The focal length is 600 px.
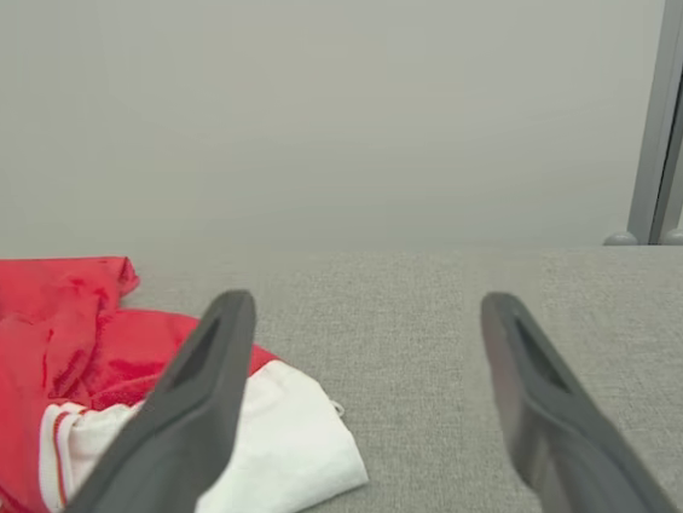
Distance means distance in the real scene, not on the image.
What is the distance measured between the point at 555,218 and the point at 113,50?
54.7 centimetres

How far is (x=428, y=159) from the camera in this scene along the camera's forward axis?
0.688 metres

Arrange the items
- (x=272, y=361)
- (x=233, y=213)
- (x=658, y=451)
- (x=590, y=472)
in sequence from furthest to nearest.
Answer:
(x=233, y=213), (x=272, y=361), (x=658, y=451), (x=590, y=472)

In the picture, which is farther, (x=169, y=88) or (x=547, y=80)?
(x=169, y=88)

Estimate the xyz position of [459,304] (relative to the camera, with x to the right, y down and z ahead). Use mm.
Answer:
(72, 29, 353)

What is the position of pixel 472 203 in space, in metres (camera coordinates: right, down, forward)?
(0.158, -0.063, 0.705)

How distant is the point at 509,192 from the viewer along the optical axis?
0.693m

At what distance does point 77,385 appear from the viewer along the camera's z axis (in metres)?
0.255

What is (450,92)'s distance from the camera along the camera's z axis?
650 mm

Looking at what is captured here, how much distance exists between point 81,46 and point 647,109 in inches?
25.01

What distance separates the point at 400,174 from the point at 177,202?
0.287 m

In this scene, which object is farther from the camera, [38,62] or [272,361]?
[38,62]

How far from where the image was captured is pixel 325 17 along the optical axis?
25.02 inches

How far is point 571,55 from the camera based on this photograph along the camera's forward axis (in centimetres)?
61.3

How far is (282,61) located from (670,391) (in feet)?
1.751

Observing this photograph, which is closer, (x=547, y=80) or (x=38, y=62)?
(x=547, y=80)

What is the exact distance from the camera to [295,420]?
238mm

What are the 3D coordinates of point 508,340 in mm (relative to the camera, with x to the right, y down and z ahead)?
(26, 13, 89)

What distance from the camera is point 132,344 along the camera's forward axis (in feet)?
0.938

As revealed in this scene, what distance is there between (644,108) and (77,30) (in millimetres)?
634

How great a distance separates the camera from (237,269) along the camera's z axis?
1.435ft

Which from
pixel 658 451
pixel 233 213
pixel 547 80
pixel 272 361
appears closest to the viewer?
pixel 658 451

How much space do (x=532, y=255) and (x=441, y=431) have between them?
18.5 centimetres
